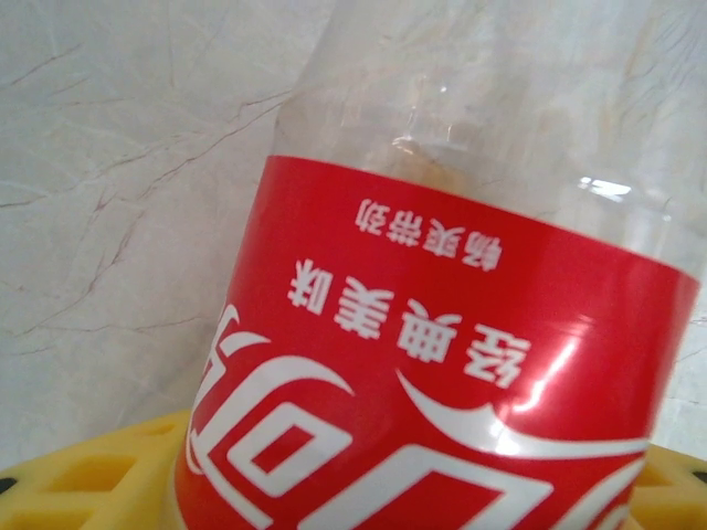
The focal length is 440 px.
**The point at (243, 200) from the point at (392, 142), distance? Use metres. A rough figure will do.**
about 0.04m

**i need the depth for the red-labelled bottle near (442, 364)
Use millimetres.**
about 50mm

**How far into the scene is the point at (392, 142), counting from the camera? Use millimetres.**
about 97mm

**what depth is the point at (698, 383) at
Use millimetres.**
about 105mm

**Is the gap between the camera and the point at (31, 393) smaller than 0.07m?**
no

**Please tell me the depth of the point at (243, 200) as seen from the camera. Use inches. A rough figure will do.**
about 4in

